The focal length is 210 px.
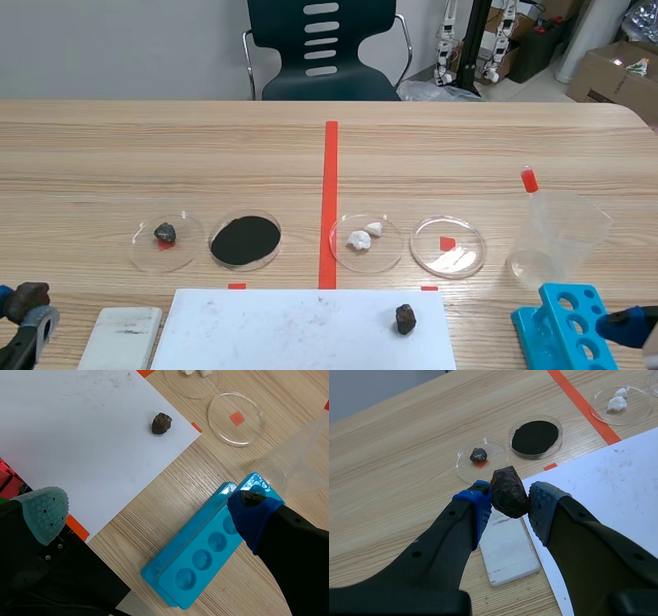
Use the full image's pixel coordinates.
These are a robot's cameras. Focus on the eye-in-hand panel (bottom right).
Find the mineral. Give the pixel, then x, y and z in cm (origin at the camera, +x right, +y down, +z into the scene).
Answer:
[509, 494], at (1.0, 0.1, 14.0)

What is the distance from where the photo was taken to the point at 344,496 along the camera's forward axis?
411 mm

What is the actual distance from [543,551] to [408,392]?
1.705 ft

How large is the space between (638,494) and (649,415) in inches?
5.60

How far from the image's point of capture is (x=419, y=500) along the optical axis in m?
0.357

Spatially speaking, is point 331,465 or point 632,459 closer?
point 632,459

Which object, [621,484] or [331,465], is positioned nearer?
[621,484]

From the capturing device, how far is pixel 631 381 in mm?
364

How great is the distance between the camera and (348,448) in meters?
0.489

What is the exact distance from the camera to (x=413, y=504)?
0.356 metres

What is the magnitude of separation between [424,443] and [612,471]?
13.29 inches

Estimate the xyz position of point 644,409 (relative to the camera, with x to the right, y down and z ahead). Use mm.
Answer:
(233, -130, 327)

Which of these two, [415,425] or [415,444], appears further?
[415,425]

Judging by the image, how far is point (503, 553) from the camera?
0.266 metres

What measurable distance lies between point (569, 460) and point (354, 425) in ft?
1.721

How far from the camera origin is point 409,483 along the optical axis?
0.383m

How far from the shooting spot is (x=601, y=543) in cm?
8.3

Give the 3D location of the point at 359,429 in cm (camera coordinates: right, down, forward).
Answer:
(-32.8, -15.5, 51.5)
